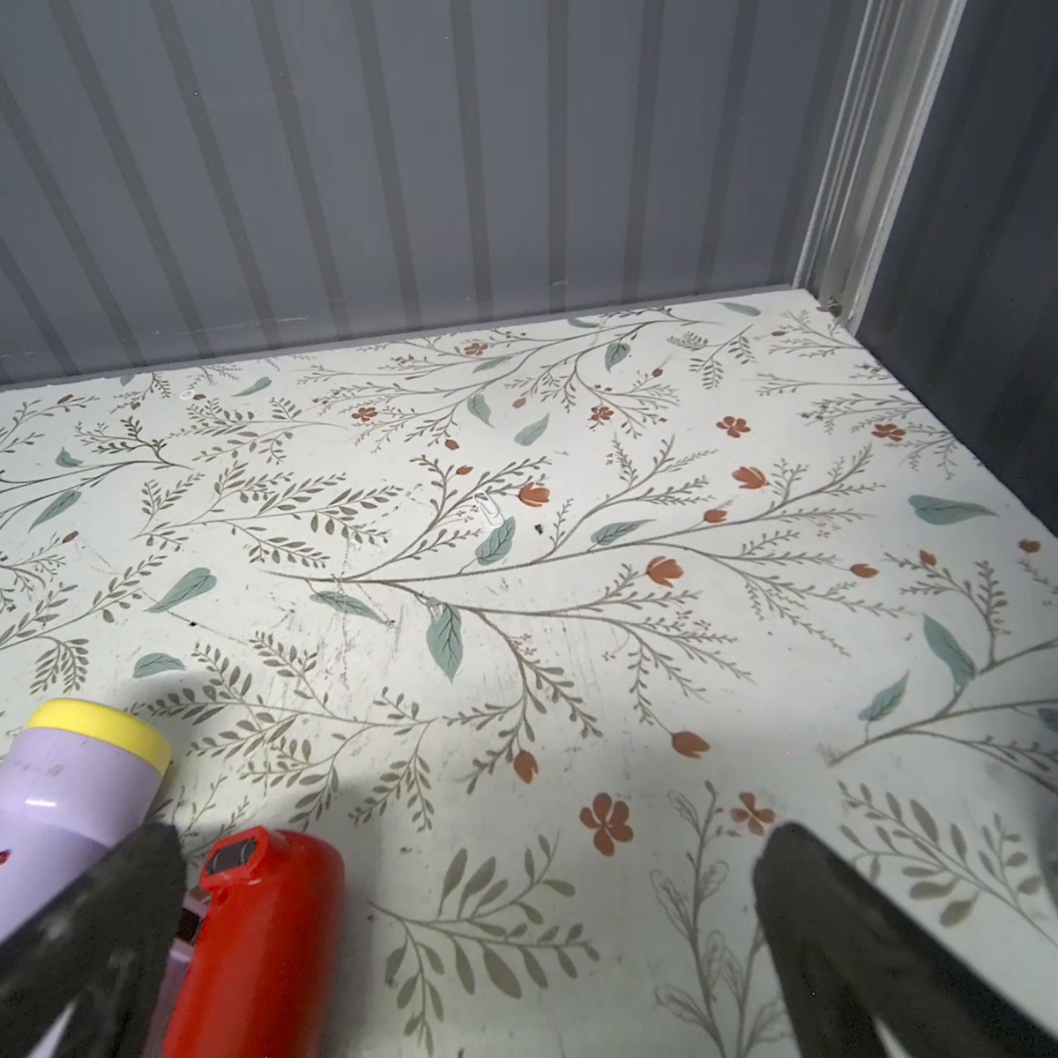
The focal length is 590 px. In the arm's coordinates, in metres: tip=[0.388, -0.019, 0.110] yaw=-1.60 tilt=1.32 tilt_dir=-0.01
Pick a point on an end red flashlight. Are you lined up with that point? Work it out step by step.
End red flashlight: at (261, 926)
Spot straight below the gripper: (512, 1019)
Offset right in the picture ~ -0.063 m
Offset up in the picture ~ 0.013 m
Picture right, in the arm's axes = (cos(yaw), sin(yaw)) = (cos(-1.60), sin(-1.60)) = (-0.029, -1.000)
Picture up, in the arm's axes = (-sin(yaw), cos(yaw)) = (1.000, -0.029)
Move = offset right * picture right + offset up * picture up = -0.063 * (-0.029, -1.000) + 0.013 * (1.000, -0.029) = (0.015, 0.063) m
New position = tip + move = (0.388, -0.019) + (0.015, 0.063) = (0.403, 0.044) m
Length of the move = sqrt(0.015**2 + 0.063**2) = 0.065 m
Lined up (within 0.02 m)? 0.065 >= 0.02, so no
